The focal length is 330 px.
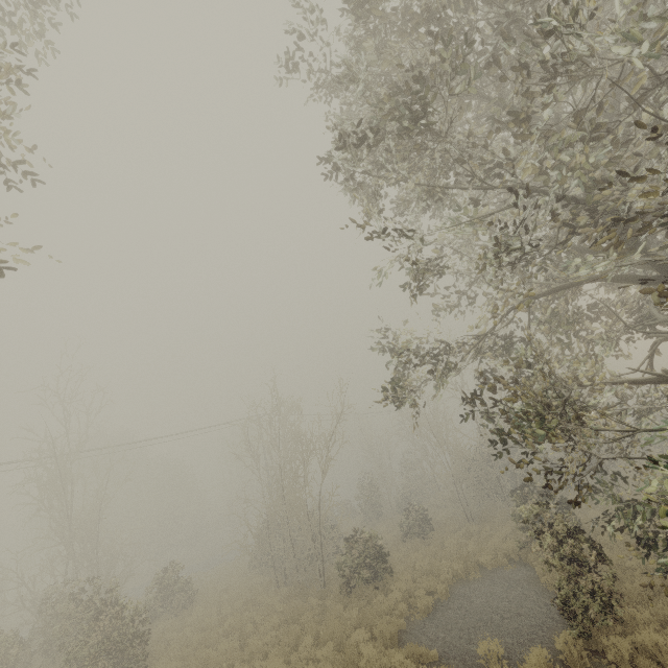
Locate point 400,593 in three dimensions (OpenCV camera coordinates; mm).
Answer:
(2561, 10023, 12906)

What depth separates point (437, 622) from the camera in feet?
36.7

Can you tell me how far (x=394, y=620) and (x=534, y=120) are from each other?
15218 millimetres

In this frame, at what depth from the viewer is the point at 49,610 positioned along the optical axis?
1698cm

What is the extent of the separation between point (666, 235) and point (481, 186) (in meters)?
2.93

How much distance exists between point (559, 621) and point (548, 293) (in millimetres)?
9263

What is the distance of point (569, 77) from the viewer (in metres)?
3.98

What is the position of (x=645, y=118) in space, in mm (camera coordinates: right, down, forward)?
(4577, -3166, 4906)

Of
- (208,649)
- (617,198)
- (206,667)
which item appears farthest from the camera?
(208,649)

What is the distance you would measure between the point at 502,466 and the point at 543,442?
23.0 metres

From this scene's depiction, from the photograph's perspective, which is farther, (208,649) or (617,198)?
(208,649)

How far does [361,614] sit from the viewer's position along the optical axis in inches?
468

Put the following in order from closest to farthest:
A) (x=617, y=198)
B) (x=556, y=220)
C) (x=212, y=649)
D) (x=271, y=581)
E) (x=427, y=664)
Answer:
(x=556, y=220), (x=617, y=198), (x=427, y=664), (x=212, y=649), (x=271, y=581)

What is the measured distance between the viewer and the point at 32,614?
59.8 feet

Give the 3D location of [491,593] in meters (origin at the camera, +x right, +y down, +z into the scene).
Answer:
(5.71, 9.42, 12.13)

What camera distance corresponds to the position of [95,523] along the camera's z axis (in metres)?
22.9

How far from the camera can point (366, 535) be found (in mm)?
15406

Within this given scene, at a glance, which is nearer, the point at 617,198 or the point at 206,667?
the point at 617,198

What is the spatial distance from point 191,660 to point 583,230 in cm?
1818

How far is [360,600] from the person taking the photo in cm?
1355

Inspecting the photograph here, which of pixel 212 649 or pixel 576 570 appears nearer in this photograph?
pixel 576 570

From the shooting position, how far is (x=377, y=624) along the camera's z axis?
11672 millimetres
